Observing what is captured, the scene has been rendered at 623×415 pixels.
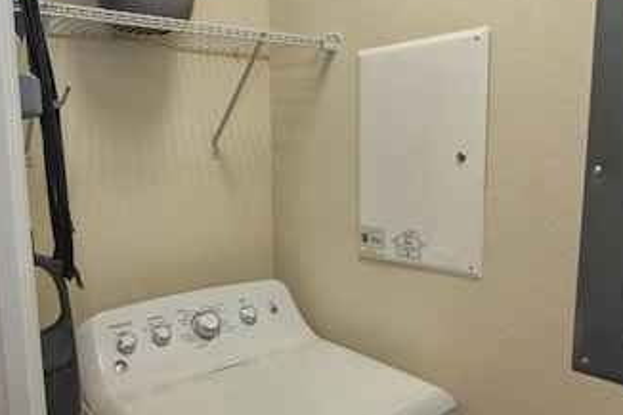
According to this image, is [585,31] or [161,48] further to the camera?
[161,48]

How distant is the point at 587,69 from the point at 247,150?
0.92 metres

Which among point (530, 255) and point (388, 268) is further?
point (388, 268)

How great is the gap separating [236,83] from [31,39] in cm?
80

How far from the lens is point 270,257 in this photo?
173 centimetres

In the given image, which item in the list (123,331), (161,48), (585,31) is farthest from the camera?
(161,48)

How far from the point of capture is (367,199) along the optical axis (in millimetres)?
1385

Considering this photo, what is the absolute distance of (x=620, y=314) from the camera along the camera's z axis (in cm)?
97

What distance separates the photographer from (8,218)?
0.50 meters

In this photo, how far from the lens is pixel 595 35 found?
981 mm

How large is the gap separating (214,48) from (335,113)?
372 millimetres

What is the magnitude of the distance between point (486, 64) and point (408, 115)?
0.21 meters

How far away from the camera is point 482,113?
1143 millimetres

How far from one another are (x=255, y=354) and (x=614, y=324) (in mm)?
763

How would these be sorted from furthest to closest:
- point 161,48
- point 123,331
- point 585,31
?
point 161,48 → point 123,331 → point 585,31

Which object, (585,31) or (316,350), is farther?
(316,350)

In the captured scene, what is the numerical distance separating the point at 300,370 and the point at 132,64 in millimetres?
846

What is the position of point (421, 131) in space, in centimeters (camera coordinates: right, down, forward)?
(23, -16, 126)

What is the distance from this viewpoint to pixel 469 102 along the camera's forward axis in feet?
3.81

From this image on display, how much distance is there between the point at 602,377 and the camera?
1.00 m

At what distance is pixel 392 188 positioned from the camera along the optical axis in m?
1.32

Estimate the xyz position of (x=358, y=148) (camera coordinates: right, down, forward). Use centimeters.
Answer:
(11, -14, 140)

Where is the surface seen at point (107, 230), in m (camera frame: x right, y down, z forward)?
(-0.51, 0.06, 1.39)
